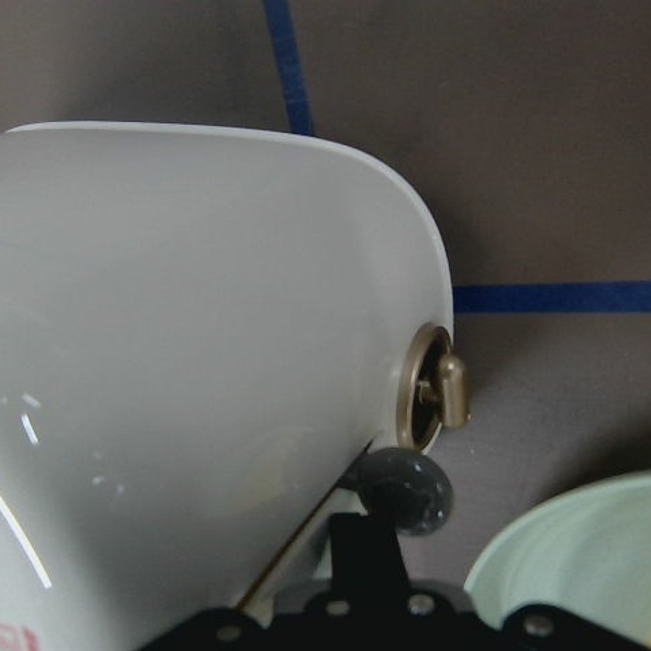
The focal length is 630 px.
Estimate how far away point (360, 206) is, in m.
0.185
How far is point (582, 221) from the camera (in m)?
0.189
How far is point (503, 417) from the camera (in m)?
0.229
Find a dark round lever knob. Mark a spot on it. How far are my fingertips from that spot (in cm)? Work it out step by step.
Where the fingertips would meet: at (361, 552), depth ≈ 16.0 cm
Dark round lever knob: at (404, 488), depth ≈ 15.8 cm
Forward = object depth − fingertip depth = 15.8 − 16.0 = -0.2 cm
Right of the fingertips ≈ 1.1 cm
Down from the fingertips ≈ -1.7 cm
Straight-line distance = √(forward² + right² + down²) = √((-0.2)² + 1.1² + (-1.7)²) = 2.0 cm
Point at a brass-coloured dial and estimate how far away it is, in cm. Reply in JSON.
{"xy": [437, 393], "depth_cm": 18.9}
